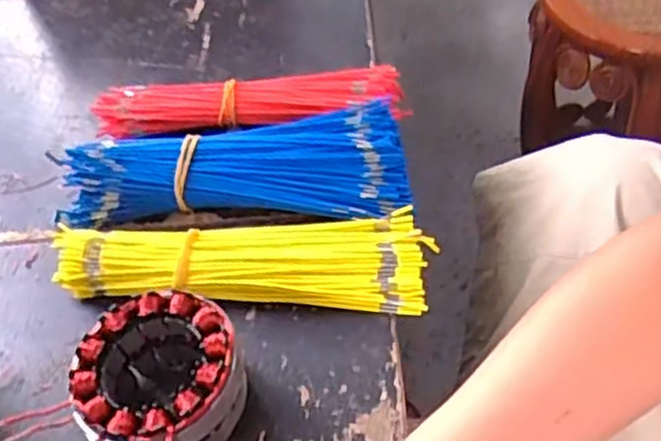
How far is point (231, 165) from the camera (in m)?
0.507
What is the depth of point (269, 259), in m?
0.473
